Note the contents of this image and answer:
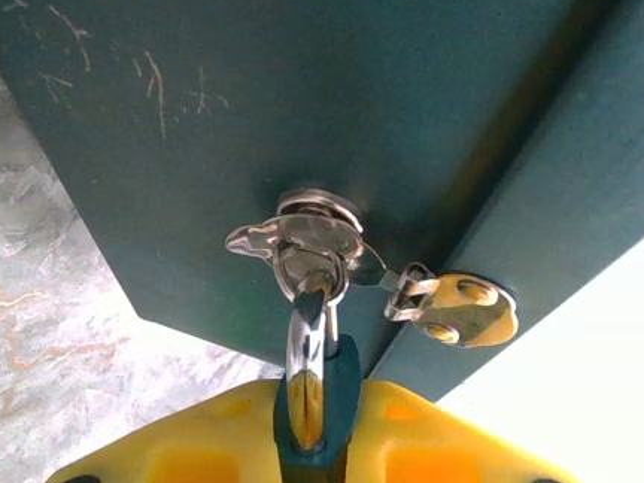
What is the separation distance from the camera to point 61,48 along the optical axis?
0.076 metres

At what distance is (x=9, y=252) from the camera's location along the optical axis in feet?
0.396

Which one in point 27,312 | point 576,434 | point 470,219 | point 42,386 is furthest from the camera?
point 576,434

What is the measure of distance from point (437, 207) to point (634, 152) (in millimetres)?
26

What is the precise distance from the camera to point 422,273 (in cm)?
9.2

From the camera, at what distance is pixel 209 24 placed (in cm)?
6.5

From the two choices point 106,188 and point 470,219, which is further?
point 106,188

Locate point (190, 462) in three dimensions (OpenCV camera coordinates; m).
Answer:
(-0.016, 0.026, 0.070)

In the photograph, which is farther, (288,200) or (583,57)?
(288,200)

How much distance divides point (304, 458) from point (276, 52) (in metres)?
0.047

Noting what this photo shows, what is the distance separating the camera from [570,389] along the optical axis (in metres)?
0.598

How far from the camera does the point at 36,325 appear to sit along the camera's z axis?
0.146 m

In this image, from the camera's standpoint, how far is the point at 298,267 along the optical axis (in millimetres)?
90

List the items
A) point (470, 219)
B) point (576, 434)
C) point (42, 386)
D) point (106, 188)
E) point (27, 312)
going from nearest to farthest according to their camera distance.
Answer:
point (470, 219) → point (106, 188) → point (27, 312) → point (42, 386) → point (576, 434)

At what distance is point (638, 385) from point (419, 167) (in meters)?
0.609

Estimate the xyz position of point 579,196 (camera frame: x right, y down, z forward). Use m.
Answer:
(0.031, -0.005, 0.070)

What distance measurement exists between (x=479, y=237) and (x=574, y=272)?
1.5cm

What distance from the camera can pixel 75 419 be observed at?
19.8cm

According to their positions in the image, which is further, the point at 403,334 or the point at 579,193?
the point at 403,334

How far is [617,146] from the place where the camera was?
62mm

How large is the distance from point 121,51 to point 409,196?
0.140ft

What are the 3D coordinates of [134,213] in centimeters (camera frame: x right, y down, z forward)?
(-3.5, -0.5, 10.9)
